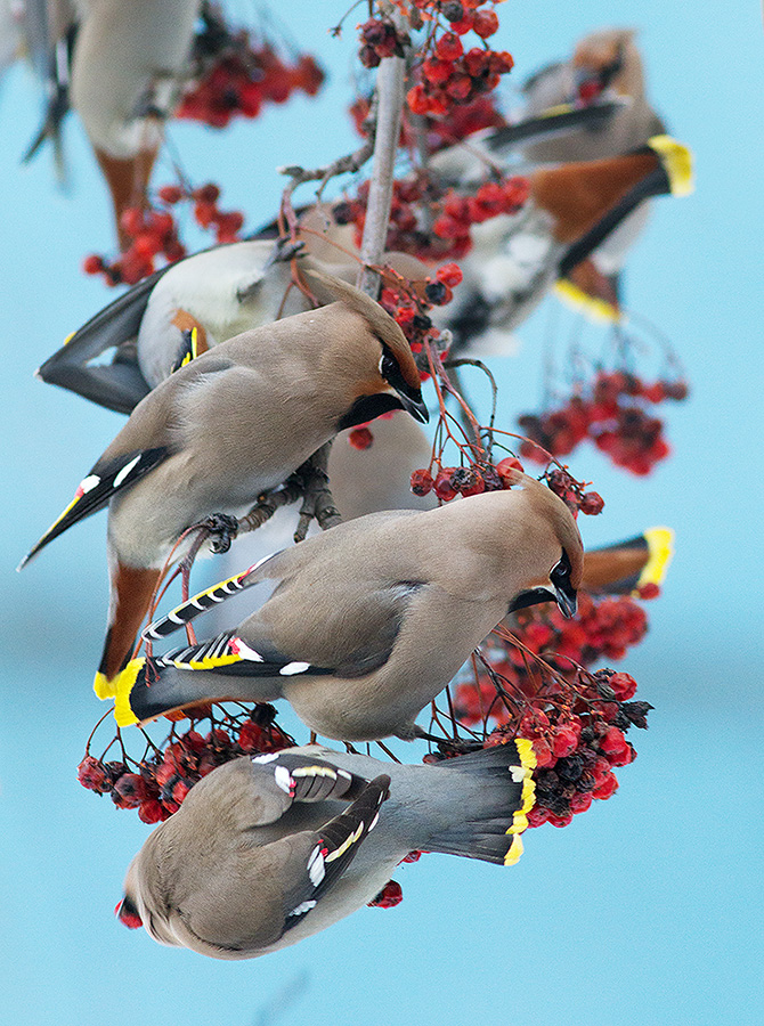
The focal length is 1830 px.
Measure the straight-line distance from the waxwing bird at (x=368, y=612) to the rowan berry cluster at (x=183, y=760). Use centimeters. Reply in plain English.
Straight line: 8.7 cm.
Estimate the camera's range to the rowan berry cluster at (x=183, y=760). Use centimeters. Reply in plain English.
The camera is 65.7 cm from the rowan berry cluster at (x=183, y=760).
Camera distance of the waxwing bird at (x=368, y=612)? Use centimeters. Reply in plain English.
It's about 64.2 cm away.
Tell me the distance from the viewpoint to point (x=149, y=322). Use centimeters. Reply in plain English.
Roughly 79.3 cm.
